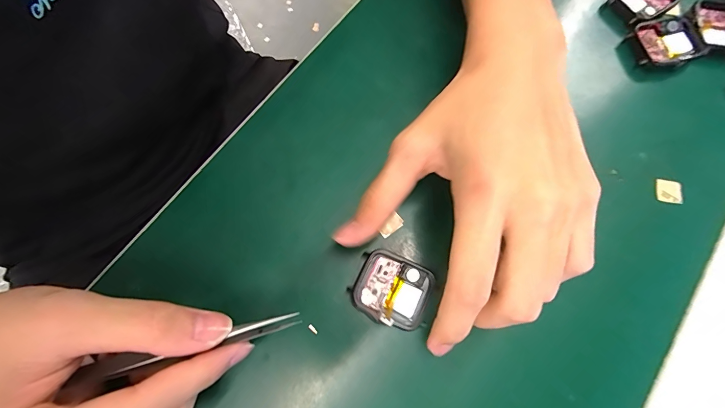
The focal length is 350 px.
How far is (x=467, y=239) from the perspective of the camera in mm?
155

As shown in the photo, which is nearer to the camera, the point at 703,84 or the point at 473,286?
the point at 473,286

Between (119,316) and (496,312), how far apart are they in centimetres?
16.7

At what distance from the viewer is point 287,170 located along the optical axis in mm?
236

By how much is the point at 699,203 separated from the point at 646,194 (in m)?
0.034

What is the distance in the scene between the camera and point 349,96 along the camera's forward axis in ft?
0.833

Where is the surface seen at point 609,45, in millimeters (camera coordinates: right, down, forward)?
(190, -122, 270)

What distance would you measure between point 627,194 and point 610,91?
3.29 inches

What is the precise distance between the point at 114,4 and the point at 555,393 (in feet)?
1.283

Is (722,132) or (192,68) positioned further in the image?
(192,68)

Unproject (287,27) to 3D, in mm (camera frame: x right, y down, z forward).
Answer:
(-248, -583, 1163)

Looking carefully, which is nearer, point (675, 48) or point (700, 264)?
point (700, 264)

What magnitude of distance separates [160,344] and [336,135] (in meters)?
0.158

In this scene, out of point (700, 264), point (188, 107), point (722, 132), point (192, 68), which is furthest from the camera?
point (188, 107)

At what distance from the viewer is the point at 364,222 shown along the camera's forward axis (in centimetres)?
19.1

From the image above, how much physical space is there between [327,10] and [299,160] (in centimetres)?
113.0

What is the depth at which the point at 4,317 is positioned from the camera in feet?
0.475

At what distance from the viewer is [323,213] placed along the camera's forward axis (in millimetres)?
226

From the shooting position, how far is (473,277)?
6.04 inches

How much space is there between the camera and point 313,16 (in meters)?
1.175

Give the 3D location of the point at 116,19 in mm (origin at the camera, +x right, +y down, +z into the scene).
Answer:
(-187, -140, 266)

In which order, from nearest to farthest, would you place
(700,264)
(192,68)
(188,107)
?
(700,264) → (192,68) → (188,107)

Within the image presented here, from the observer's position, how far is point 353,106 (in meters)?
0.251
